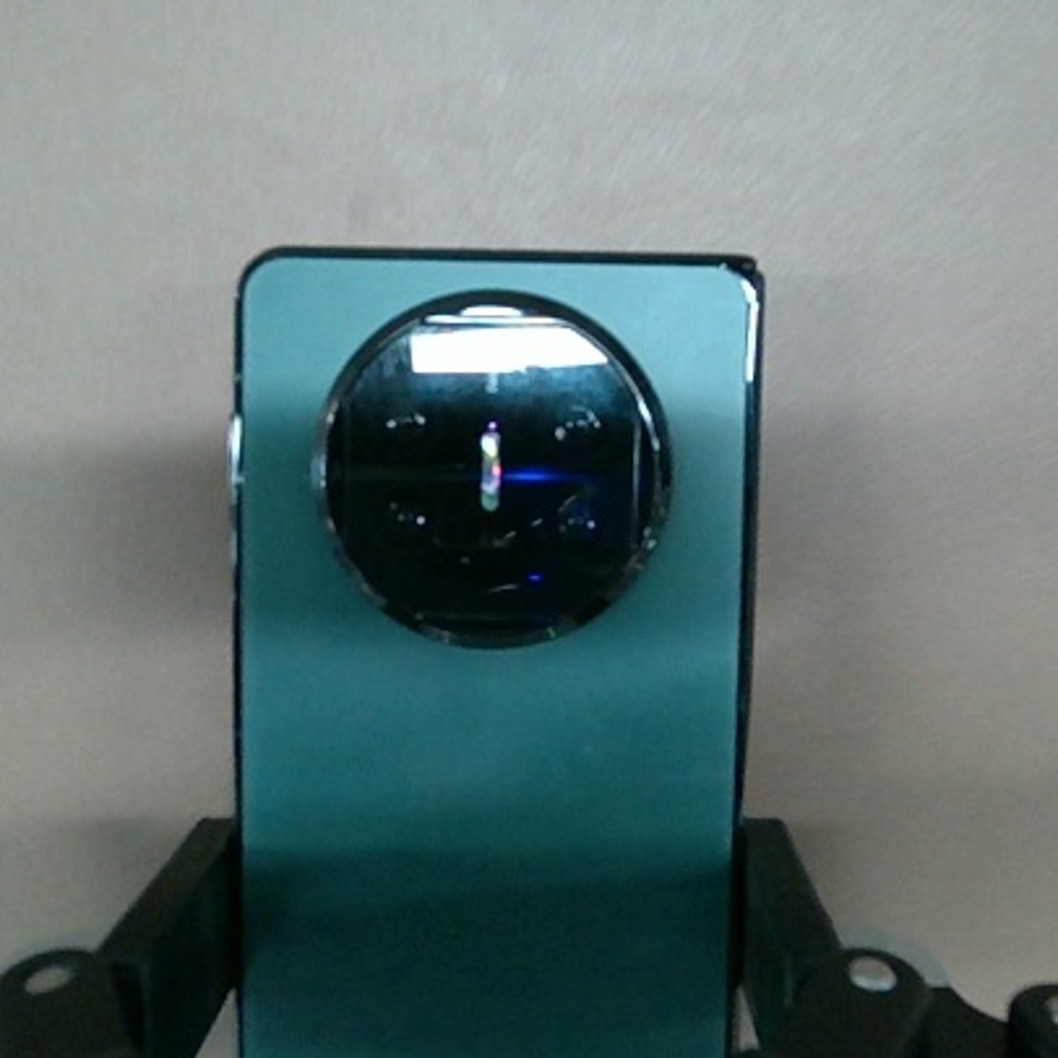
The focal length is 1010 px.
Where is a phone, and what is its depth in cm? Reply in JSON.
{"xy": [496, 449], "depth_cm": 11.8}
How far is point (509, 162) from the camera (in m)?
0.151
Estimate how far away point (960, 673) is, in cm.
16.5
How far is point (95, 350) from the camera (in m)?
0.152
